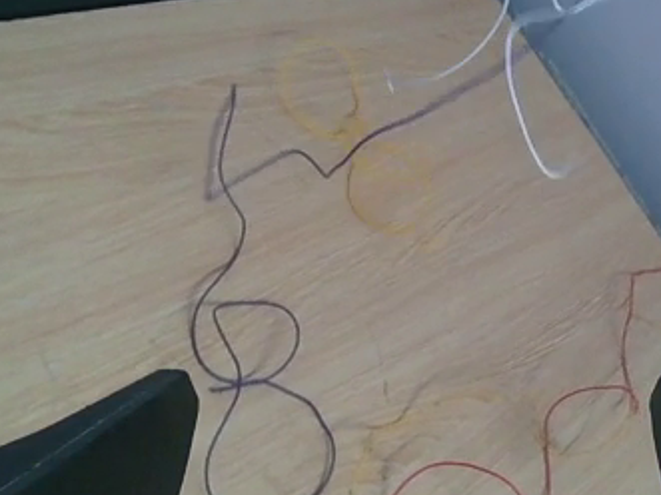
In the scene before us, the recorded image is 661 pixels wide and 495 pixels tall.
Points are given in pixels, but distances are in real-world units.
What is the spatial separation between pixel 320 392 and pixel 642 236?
1.403 ft

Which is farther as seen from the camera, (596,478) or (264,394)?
(596,478)

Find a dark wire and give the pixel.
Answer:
(266, 444)

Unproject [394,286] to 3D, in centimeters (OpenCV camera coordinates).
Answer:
(4.8, 2.9, 57.5)

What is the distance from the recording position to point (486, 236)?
650mm

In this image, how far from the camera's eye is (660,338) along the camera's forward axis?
2.300ft

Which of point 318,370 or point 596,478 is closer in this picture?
point 318,370

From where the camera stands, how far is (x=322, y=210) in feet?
1.893

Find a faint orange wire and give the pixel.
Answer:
(350, 190)

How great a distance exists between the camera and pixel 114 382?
1.453ft

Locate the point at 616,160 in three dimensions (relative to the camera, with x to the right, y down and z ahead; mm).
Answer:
(326, -100, 872)

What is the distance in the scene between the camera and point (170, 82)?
56.6 cm

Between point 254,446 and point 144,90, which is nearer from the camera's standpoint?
point 254,446

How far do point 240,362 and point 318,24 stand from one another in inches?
12.61

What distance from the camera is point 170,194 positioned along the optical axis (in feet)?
1.710

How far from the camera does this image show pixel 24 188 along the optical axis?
0.475m

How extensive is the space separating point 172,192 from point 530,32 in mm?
543

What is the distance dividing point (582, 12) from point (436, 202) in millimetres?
355

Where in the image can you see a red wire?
[444, 464]

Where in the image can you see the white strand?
[516,102]

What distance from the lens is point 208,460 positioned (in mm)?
446
